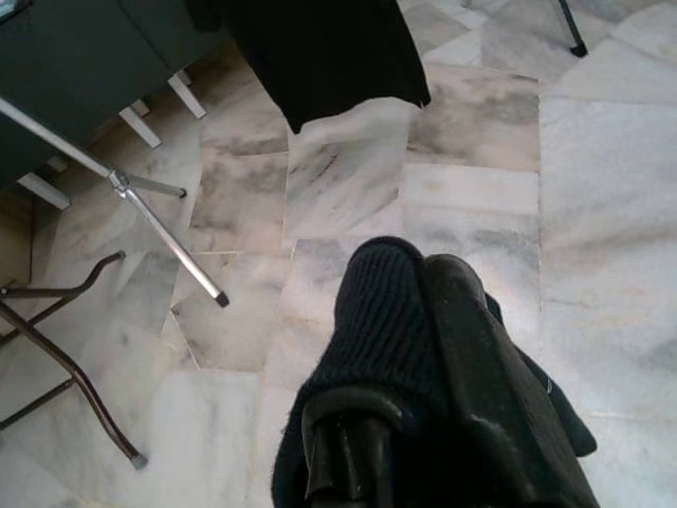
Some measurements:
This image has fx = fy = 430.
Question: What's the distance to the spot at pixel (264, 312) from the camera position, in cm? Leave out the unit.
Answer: 98.0

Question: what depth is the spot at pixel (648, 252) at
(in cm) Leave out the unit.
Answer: 76.6

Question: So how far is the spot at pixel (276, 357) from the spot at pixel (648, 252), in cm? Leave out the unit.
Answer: 73.2

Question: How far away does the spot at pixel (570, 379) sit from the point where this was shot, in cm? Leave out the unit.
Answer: 71.4

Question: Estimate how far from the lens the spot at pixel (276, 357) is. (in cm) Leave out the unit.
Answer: 91.8

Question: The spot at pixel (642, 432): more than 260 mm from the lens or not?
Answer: yes

